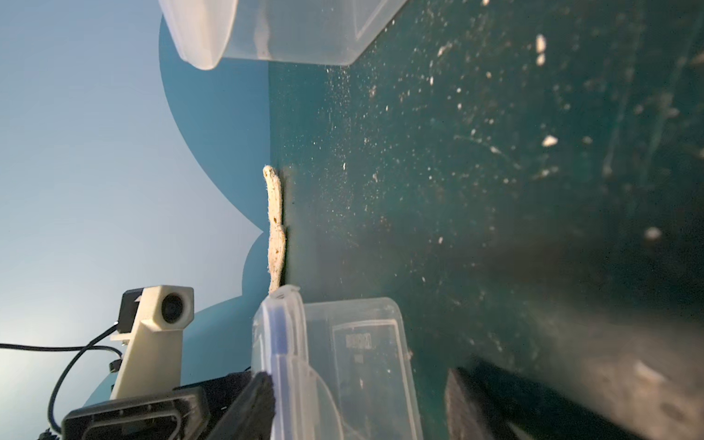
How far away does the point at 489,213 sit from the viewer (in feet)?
0.281

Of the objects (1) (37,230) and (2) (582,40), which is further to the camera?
(1) (37,230)

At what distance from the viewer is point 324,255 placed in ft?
0.787

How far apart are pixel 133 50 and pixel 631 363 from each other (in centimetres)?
73.9

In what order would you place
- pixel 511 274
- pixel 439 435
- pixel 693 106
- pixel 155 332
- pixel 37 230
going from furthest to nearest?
pixel 37 230 > pixel 155 332 > pixel 439 435 > pixel 511 274 > pixel 693 106

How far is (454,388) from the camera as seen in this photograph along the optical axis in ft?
0.284

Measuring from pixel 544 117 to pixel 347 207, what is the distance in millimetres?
130

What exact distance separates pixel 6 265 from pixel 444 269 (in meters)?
0.734

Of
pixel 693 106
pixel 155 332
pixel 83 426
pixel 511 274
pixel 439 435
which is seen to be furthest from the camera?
pixel 155 332

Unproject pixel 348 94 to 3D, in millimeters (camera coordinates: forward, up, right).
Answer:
(183, 69, -2)

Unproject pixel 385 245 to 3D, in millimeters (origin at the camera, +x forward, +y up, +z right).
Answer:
(144, -11, 16)

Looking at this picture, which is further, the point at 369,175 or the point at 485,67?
the point at 369,175

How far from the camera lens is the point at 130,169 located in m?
0.566

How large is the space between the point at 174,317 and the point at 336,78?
202 mm

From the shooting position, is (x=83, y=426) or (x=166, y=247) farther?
(x=166, y=247)

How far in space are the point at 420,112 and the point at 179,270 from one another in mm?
610

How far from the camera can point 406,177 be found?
4.94 inches

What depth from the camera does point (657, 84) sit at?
0.167ft

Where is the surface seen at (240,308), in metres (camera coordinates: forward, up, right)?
(0.633, -0.165, -0.225)

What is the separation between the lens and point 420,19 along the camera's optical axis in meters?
0.114

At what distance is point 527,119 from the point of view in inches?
2.91

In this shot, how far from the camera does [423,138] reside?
0.114 meters

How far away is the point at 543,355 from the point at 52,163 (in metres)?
0.730
